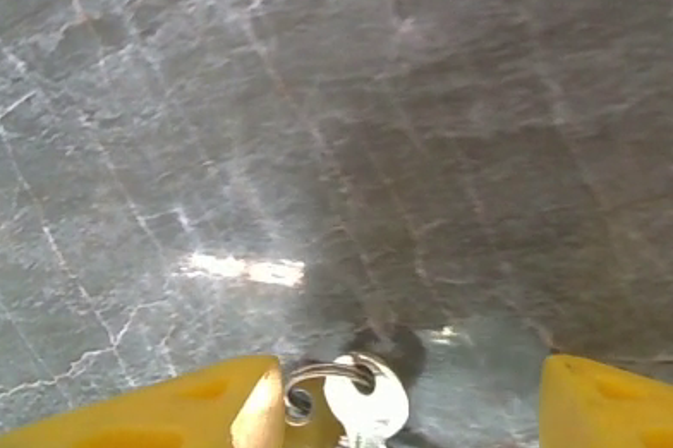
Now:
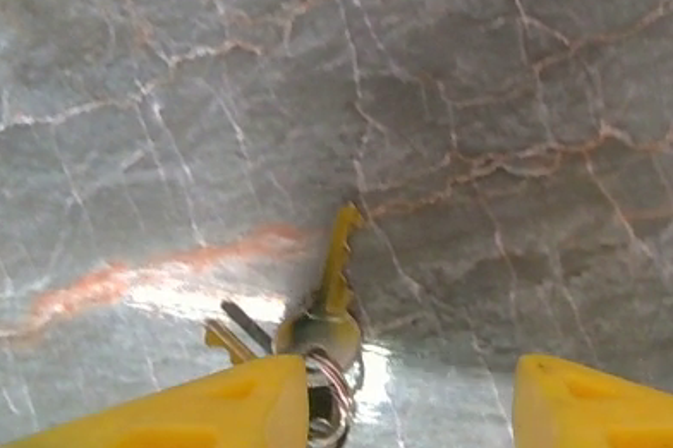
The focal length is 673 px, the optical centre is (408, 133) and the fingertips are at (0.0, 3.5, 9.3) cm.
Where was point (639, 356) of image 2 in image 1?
[225, 115]
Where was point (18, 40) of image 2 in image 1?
out of view
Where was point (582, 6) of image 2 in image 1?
out of view
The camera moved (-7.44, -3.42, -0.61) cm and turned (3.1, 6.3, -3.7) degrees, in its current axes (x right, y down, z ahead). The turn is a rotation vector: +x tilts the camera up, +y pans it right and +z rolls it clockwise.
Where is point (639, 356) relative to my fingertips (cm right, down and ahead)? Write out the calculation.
Match in image 1: (225, 115)
Lens distortion: small
With the camera's turn undone = (225, 115) rotated by (-3.1, -6.3, 3.7) degrees = (143, 137)
Shift in x = 143 - 639 = -496 px
Pixels from centre = 143 - 408 = -265 px
Depth = (focal length * move right - pixels from centre * move ahead) / shift = (673 * (-7.44) - (-265) * (-0.61)) / (-496) = (-5007.12 - 161.65) / (-496) = -5168.77 / (-496) = 10.4 cm
Right of the camera = (x - centre x) * depth / focal length = (639 - 408) * 10.4 / 673 = 3.6 cm
Down from the camera = (y - centre y) * depth / focal length = (356 - 133) * 10.4 / 673 = 3.4 cm
Offset = (right, down, depth) - fingertips = (3.6, 3.4, 10.4) - (0.0, 3.5, 9.3) = (3.6, -0.1, 1.1) cm
Would closing now pinch that exact spot? maybe
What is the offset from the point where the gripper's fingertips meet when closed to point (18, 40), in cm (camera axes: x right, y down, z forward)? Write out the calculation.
Match in image 1: out of view, so can't triangulate
Estimated depth: about 10.8 cm
Right of the camera = (x - centre x) * depth / focal length = (18 - 408) * 10.8 / 673 = -6.3 cm
Down from the camera = (y - centre y) * depth / focal length = (40 - 133) * 10.8 / 673 = -1.5 cm
Offset = (right, down, depth) - fingertips = (-6.3, -1.5, 10.8) - (0.0, 3.5, 9.3) = (-6.3, -5.0, 1.5) cm
Would closing now pinch that exact spot? no
